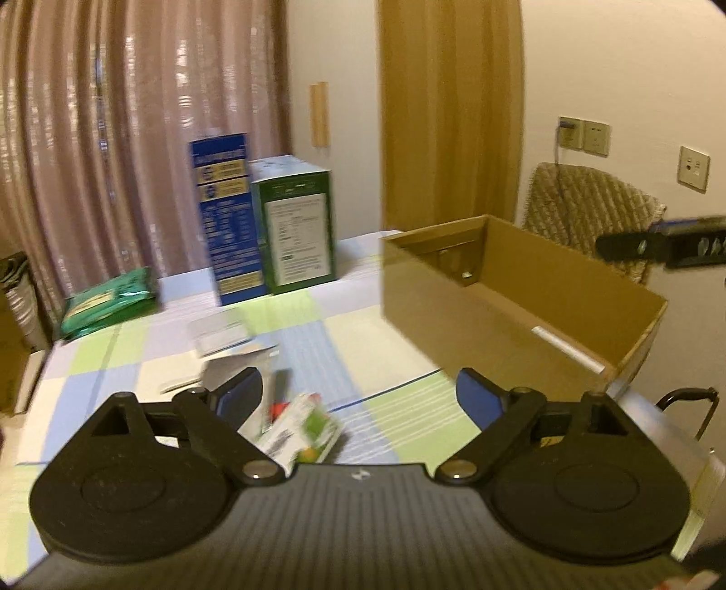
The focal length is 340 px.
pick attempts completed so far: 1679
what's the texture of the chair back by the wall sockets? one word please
woven
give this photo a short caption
gripper over a table of boxes
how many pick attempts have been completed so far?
1679 pick attempts have been completed so far.
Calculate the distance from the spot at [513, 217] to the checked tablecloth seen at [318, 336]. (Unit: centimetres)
84.5 cm.
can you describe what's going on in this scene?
a black gripper with blue pads is held over a table covered in a pastel checked cloth. there's an open cardboard box on the right, and several small boxes and packets are spread around the left and middle. curtains, a pale wall and a chair are in the background.
